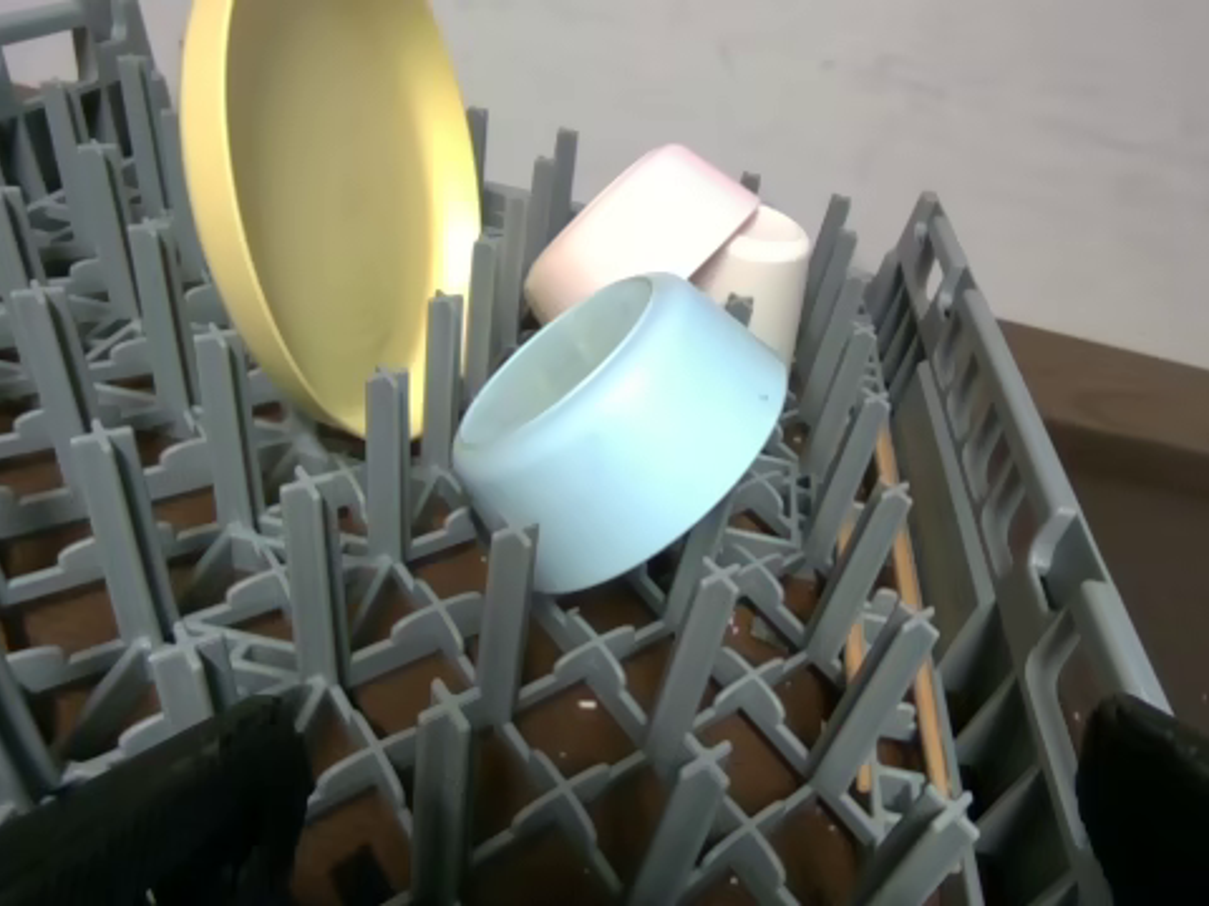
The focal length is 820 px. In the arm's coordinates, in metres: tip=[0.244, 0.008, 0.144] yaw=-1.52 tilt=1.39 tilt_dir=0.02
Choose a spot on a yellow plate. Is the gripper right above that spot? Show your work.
Yellow plate: at (326, 122)
Spot straight below the gripper: below the image
Error right in the image ≈ -0.128 m
Error up in the image ≈ 0.251 m
Image right, in the arm's axes = (cos(yaw), sin(yaw)) = (cos(-1.52), sin(-1.52)) = (0.051, -0.999)
Image up, in the arm's axes = (-sin(yaw), cos(yaw)) = (0.999, 0.051)
Move = error right × image right + error up × image up = -0.128 × (0.051, -0.999) + 0.251 × (0.999, 0.051) = (0.244, 0.141) m
New position = tip + move = (0.244, 0.008) + (0.244, 0.141) = (0.488, 0.149) m
Distance to move = √(0.244² + 0.141²) = 0.282 m
Lined up (within 0.02 m)? 0.282 ≥ 0.02, so no
